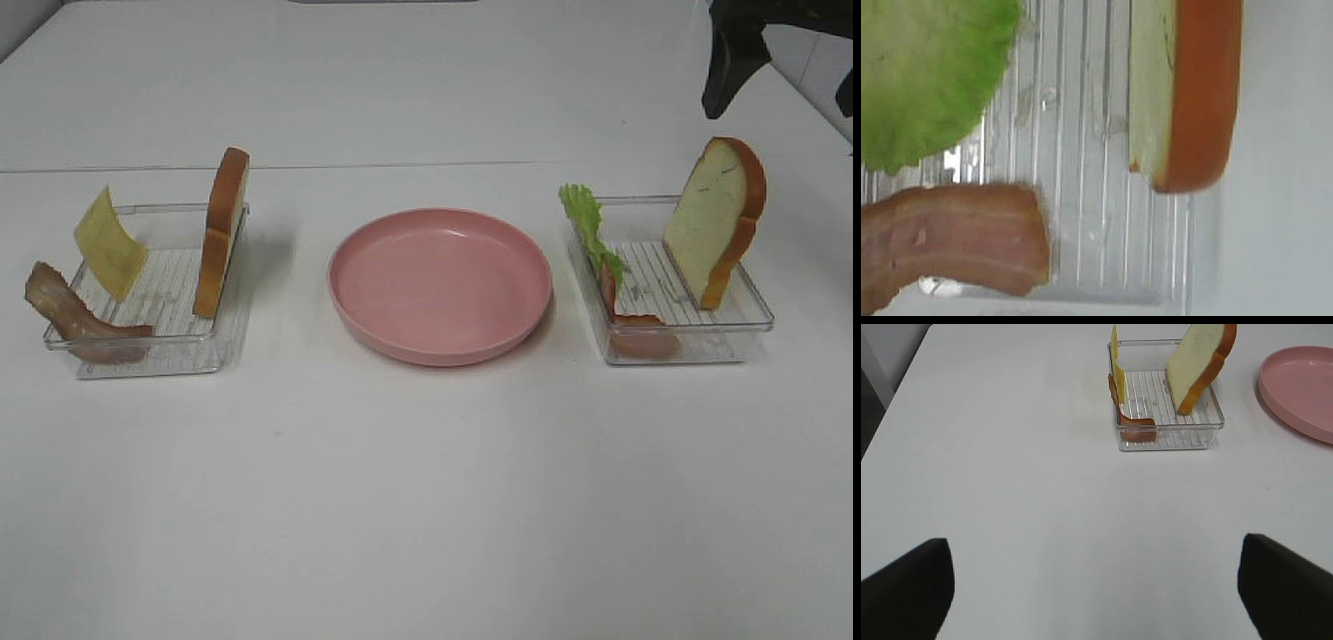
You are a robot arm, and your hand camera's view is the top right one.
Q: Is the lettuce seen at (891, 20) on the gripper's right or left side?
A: left
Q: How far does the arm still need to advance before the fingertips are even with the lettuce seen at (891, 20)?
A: about 18 centimetres
